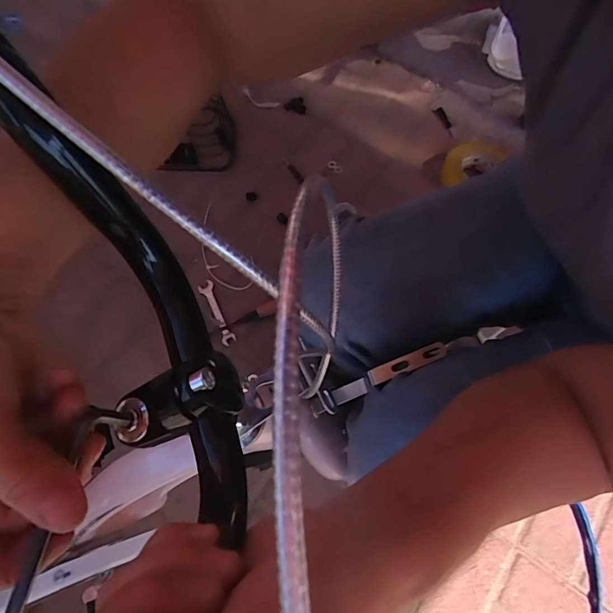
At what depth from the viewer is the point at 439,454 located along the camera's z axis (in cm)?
21.3

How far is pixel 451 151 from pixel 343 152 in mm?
244

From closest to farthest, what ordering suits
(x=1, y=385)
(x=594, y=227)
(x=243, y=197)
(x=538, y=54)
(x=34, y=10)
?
(x=1, y=385) → (x=538, y=54) → (x=594, y=227) → (x=243, y=197) → (x=34, y=10)

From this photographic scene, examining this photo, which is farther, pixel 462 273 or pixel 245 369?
pixel 245 369

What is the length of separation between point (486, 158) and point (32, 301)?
0.997 metres

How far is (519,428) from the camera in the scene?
0.800 feet

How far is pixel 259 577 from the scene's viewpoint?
0.443 feet

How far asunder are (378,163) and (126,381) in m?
0.875

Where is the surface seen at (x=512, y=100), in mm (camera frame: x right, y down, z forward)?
(508, -506, 1049)

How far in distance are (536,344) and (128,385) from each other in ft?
1.142

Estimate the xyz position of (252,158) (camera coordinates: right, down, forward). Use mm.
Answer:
(-121, -332, 954)

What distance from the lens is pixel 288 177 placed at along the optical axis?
0.993 metres

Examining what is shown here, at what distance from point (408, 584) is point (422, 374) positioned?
0.219 meters

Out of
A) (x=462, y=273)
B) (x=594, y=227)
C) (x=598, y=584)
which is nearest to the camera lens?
(x=594, y=227)

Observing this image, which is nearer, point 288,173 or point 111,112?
point 111,112

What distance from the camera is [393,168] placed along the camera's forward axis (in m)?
1.026

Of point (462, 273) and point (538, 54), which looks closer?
point (538, 54)

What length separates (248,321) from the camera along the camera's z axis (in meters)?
0.843

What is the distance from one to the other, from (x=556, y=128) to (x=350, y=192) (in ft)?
2.514

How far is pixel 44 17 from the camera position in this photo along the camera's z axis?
1.147 m

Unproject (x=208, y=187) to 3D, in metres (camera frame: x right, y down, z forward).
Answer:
(-0.213, -0.259, 0.928)

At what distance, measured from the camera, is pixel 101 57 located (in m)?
0.222

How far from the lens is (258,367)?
2.708 feet
